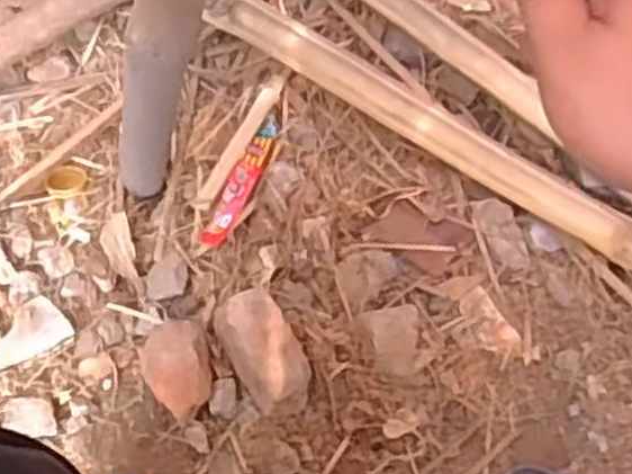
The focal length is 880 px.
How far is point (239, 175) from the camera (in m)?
0.834
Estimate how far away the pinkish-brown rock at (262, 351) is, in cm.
76.1
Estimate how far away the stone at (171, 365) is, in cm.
76.2
